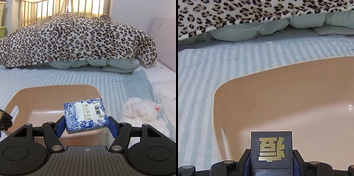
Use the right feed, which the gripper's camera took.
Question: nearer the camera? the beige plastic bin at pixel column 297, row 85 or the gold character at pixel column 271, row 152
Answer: the gold character

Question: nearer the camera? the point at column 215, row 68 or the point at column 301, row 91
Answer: the point at column 301, row 91

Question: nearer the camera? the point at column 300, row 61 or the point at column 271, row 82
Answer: the point at column 271, row 82

